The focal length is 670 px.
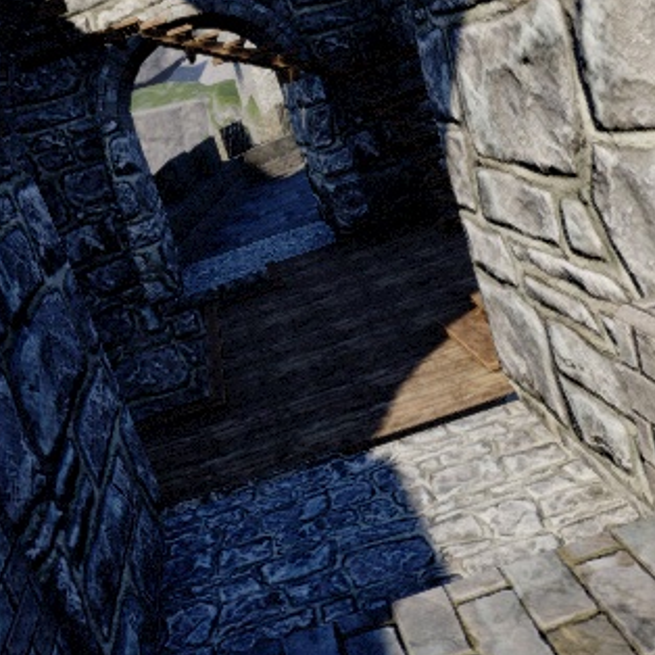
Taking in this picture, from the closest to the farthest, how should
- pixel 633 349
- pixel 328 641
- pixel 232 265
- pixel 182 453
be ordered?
pixel 633 349 < pixel 328 641 < pixel 182 453 < pixel 232 265

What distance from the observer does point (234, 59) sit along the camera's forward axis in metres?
9.72

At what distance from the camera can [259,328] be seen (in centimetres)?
836

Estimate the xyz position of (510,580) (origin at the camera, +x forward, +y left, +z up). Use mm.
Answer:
(3294, -776, -1094)

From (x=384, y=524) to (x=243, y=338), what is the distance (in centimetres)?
408

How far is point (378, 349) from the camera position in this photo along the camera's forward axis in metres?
6.89

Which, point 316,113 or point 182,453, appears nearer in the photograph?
point 182,453

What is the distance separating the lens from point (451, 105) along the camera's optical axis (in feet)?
14.1

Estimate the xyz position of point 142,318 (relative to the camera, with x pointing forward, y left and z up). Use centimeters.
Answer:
(1075, 308, 19)

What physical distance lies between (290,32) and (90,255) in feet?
15.4

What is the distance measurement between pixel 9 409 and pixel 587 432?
3252 mm

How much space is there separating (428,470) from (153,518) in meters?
1.95

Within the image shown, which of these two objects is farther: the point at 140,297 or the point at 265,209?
the point at 265,209

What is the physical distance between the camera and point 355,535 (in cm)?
451

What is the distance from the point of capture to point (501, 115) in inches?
145

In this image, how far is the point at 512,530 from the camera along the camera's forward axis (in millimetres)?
4213

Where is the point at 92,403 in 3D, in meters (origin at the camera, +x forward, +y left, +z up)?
(4.12, 1.49, -0.46)

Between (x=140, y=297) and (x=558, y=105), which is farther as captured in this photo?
(x=140, y=297)

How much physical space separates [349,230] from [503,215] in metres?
6.58

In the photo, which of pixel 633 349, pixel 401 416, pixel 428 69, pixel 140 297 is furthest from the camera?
pixel 140 297

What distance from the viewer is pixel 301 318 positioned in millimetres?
8281

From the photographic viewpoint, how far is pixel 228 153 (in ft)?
63.8

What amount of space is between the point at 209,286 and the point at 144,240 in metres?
1.37
